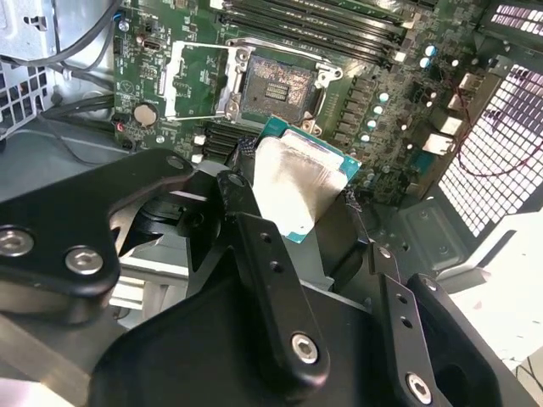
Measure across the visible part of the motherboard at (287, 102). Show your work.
Actual size ≈ 30.1 cm
Edges: (115, 102), (454, 102)
Size in pixels = 454 − 115 = 339 px
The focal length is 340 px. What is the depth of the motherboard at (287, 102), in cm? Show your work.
Distance from the camera = focal length × actual size ÷ size in pixels = 340 × 30.1 ÷ 339 = 30.2 cm
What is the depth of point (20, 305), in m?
0.05
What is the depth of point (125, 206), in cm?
8.0
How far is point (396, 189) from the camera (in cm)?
35.8
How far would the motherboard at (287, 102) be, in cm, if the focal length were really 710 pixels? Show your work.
Distance from the camera = focal length × actual size ÷ size in pixels = 710 × 30.1 ÷ 339 = 63.0 cm
